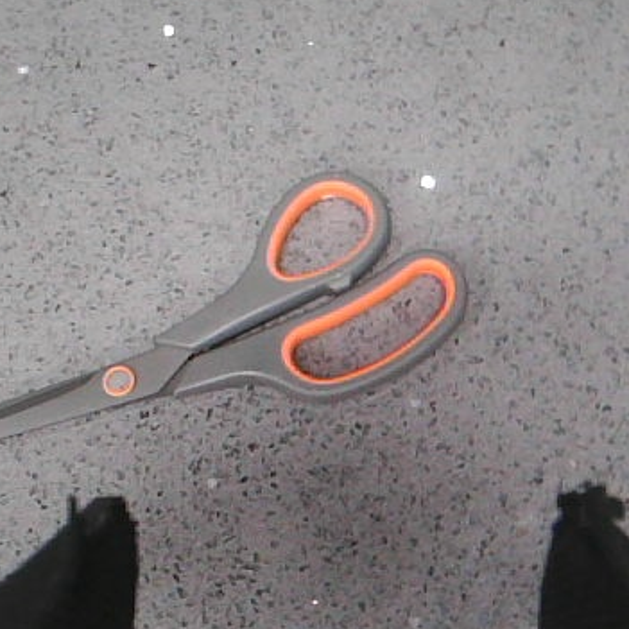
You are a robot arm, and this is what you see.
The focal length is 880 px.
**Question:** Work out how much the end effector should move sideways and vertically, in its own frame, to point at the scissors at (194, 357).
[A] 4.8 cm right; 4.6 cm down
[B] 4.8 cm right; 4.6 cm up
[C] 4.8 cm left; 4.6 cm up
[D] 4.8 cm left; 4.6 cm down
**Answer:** [D] 4.8 cm left; 4.6 cm down

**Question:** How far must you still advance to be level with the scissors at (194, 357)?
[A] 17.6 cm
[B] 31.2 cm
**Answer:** [A] 17.6 cm

